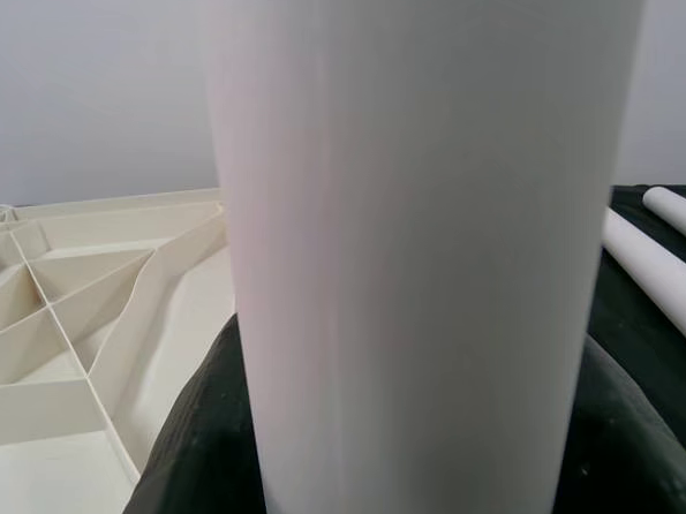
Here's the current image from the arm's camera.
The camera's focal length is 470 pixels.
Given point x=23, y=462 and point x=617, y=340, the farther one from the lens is point x=617, y=340.
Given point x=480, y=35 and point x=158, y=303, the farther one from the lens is point x=158, y=303.
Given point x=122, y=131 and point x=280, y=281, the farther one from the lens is point x=122, y=131.
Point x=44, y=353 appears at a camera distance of 30.4 centimeters.
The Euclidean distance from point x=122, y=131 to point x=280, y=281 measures 58.3 centimeters.
